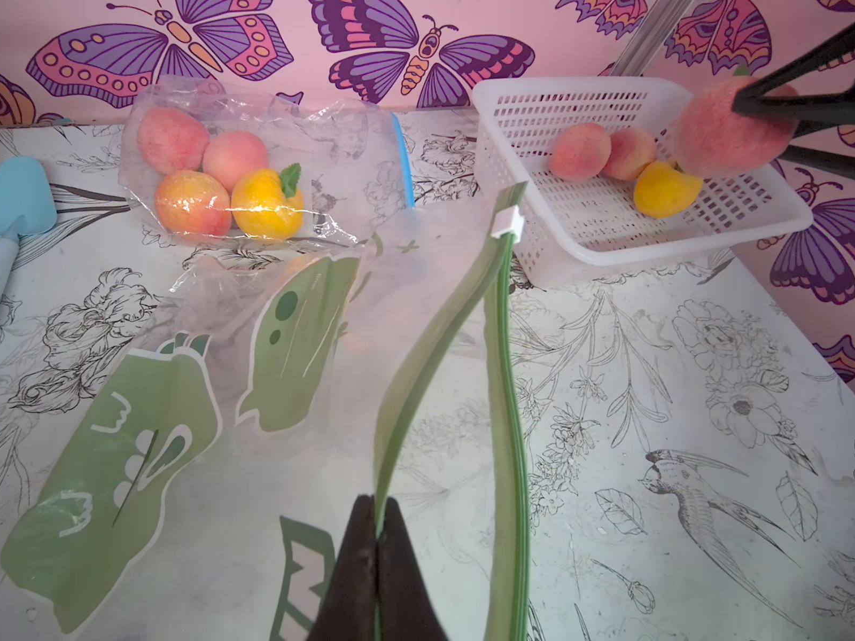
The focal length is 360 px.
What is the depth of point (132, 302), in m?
0.350
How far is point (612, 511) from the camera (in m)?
0.327
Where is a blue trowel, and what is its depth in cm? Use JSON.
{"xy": [15, 212], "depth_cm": 35.7}
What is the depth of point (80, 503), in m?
0.253
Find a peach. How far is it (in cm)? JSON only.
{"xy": [172, 134], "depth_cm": 36.5}
